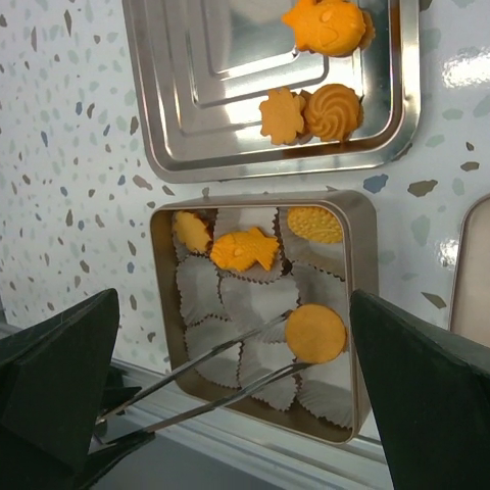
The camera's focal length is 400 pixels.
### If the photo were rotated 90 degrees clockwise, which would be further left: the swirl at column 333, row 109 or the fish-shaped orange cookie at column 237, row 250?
the fish-shaped orange cookie

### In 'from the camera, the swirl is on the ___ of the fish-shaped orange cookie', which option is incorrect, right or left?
left

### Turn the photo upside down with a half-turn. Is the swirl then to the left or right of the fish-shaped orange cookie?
left

